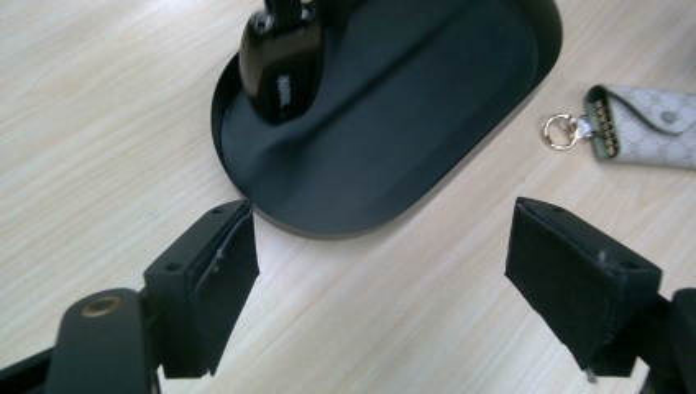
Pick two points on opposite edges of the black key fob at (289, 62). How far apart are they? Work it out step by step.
Physical span: about 4.1 cm
Edge pixels: (240, 62), (320, 62)
Span in pixels = 320 - 240 = 80 px
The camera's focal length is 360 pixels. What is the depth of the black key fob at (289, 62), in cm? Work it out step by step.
Distance from the camera = focal length * physical span / span in pixels = 360 * 4.1 / 80 = 18.4 cm
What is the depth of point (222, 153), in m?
0.240
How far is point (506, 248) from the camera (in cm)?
25.3
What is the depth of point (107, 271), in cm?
21.2
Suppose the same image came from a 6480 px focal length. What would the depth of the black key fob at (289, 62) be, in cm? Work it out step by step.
Distance from the camera = focal length * physical span / span in pixels = 6480 * 4.1 / 80 = 332.1 cm
